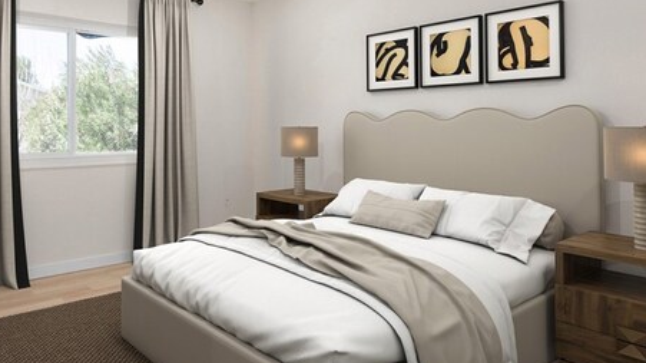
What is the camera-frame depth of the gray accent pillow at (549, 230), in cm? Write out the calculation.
Edges: (558, 212), (536, 246)
True span parallel to the image plane ≈ 22.7 cm
Apparent span = sqrt((558 - 536)^2 + (246 - 212)^2) = 40 px
Focal length ≈ 520 px
Depth = focal length * true span / apparent span = 520 * 22.7 / 40 = 295.1 cm
